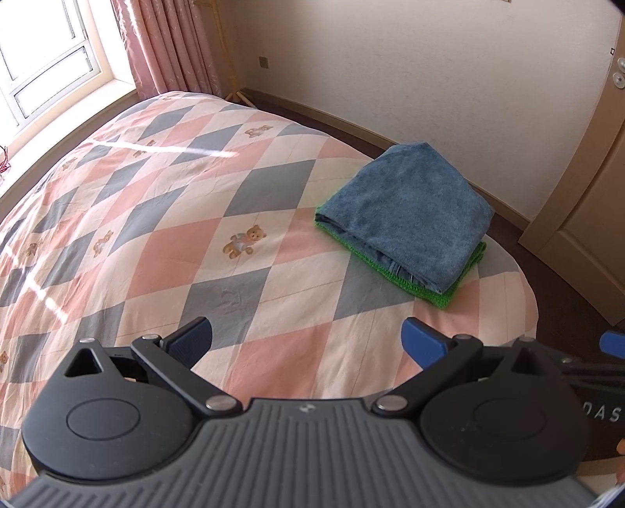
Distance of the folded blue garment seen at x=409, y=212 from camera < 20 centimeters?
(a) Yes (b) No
(b)
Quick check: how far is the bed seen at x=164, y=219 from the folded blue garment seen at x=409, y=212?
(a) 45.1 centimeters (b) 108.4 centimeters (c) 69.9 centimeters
(a)
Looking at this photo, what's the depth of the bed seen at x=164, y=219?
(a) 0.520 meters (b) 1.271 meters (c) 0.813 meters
(a)
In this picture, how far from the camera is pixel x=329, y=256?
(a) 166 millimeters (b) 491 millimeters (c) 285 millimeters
(b)
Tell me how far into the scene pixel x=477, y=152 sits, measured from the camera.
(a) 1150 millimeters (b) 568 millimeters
(a)
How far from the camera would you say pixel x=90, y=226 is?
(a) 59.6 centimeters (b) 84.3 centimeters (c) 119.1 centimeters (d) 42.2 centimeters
(a)
